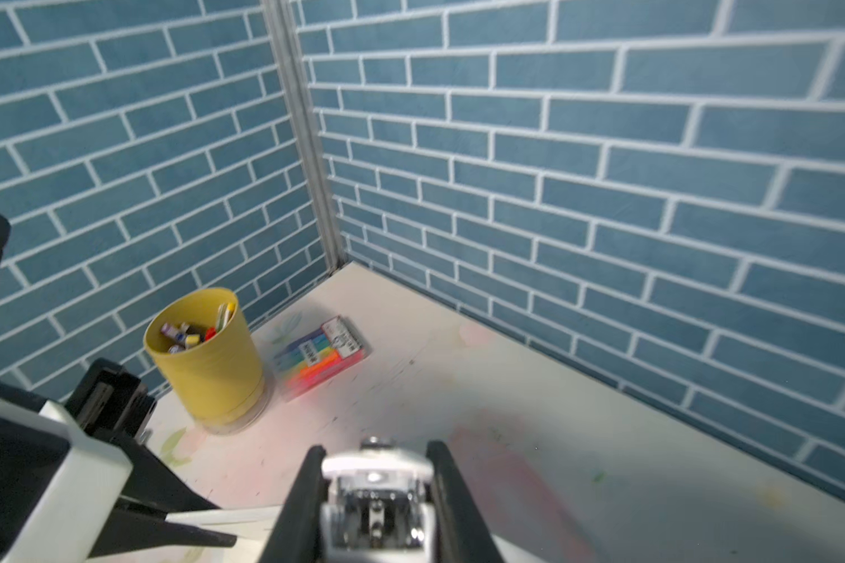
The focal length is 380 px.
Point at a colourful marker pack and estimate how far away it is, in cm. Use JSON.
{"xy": [327, 351], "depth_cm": 61.9}
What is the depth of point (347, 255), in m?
0.86
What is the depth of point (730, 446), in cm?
42.7
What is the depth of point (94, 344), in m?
0.57
